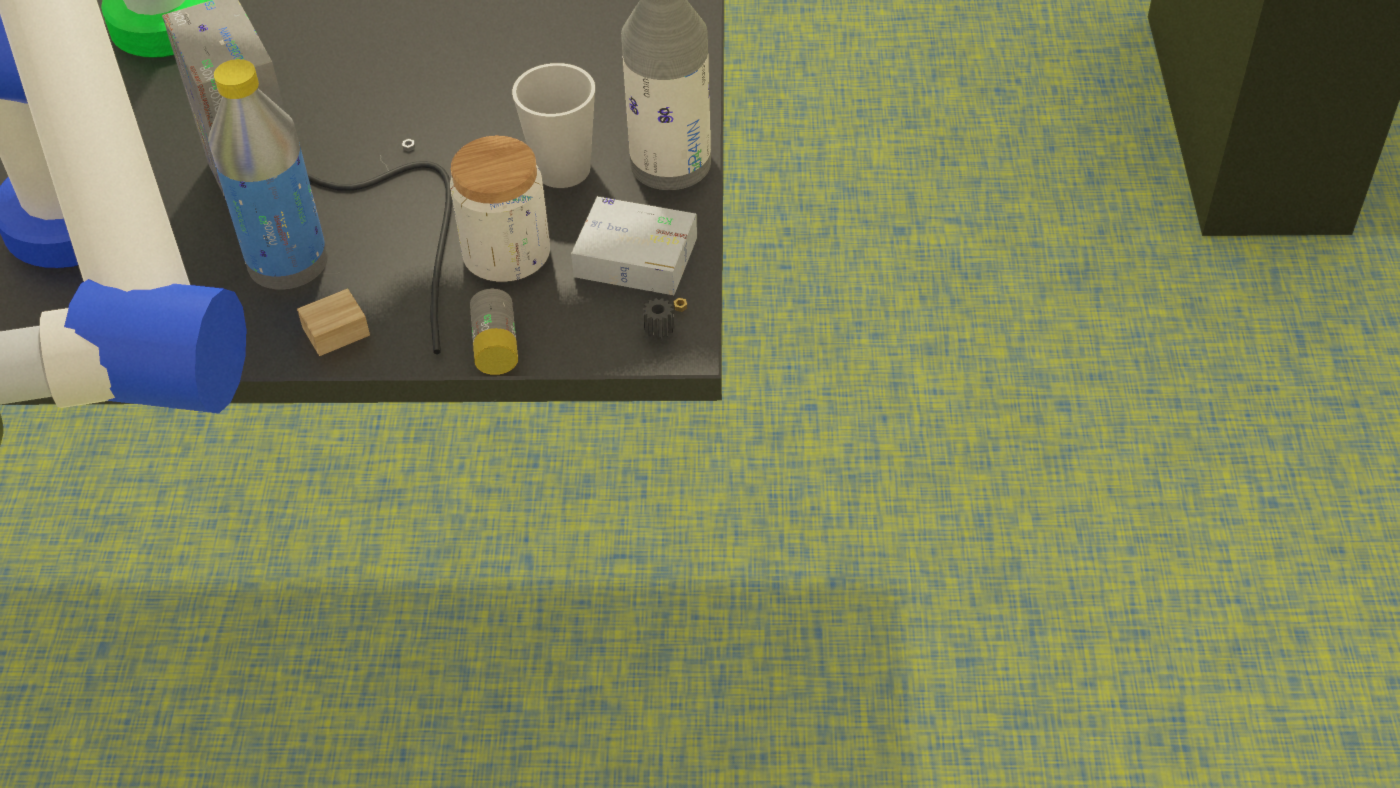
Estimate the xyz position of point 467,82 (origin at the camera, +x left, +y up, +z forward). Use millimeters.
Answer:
(209, 280, 1584)

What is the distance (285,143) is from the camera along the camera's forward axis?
1.33 m

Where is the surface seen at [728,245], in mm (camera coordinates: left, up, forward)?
(-39, 206, 2442)

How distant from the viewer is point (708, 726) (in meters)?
1.95

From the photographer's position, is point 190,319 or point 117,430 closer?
point 190,319

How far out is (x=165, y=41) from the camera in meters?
1.60

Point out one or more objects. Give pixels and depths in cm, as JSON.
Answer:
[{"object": "battery", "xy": [493, 331], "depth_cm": 133.8}]

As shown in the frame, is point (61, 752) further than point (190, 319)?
Yes

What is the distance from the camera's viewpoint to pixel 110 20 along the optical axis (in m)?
1.60

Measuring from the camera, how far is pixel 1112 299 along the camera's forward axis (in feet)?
7.73

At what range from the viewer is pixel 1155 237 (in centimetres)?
243.2

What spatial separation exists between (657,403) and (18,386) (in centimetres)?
114.4

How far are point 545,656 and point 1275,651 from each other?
0.83m

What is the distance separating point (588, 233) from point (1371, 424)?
123.2 centimetres

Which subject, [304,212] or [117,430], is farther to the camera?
[117,430]

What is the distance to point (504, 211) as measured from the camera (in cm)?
135.4

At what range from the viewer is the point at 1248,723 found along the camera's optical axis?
1.93m

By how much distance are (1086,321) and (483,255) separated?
1.16 meters
